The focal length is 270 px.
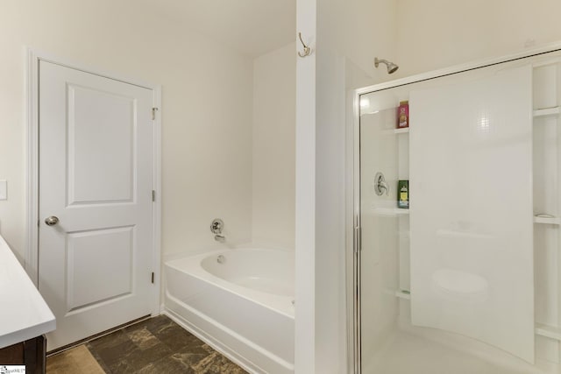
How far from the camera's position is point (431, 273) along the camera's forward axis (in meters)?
1.63

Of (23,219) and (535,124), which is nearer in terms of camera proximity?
(535,124)

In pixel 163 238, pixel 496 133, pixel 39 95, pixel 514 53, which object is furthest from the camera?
pixel 163 238

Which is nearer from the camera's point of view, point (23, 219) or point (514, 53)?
point (514, 53)

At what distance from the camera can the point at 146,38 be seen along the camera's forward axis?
223cm

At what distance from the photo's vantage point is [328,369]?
1.41 m

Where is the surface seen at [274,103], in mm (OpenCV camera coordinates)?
(-62, -908, 2896)

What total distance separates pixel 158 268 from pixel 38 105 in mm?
1460

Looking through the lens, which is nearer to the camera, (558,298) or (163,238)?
(558,298)

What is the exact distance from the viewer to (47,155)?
5.77ft

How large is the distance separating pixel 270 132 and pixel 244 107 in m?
0.43

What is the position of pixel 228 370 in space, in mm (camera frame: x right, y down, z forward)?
(-322, 1135, 1639)

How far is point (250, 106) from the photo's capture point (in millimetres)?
3090

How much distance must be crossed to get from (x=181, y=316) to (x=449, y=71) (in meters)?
2.48

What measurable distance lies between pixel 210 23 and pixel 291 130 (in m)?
1.23

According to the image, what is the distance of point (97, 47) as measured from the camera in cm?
197

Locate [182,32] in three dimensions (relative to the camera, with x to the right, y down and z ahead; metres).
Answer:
(-0.90, -1.43, 2.46)

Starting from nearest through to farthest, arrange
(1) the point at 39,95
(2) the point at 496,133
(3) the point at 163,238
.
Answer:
(2) the point at 496,133 < (1) the point at 39,95 < (3) the point at 163,238

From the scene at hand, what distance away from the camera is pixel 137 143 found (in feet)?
7.16

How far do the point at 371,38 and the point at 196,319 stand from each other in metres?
2.38

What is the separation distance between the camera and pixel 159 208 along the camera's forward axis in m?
2.32

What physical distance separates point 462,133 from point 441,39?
0.97 meters

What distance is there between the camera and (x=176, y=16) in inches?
91.5
